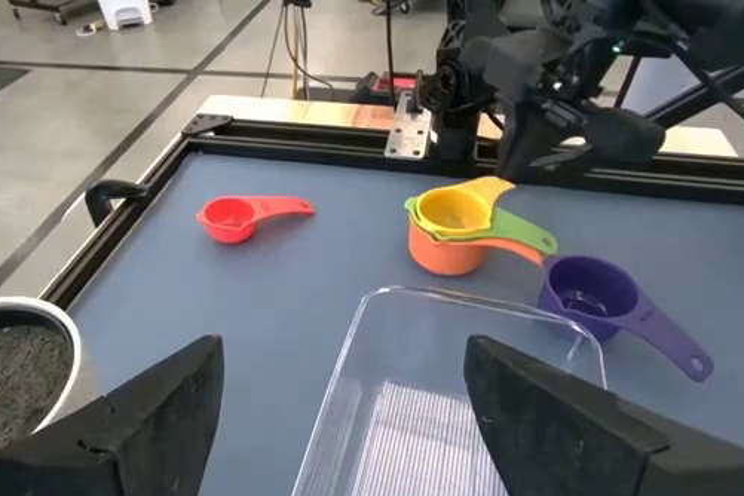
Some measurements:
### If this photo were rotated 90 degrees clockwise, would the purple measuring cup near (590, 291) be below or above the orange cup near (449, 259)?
below

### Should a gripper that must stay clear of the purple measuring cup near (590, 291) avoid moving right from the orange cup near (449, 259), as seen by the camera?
yes

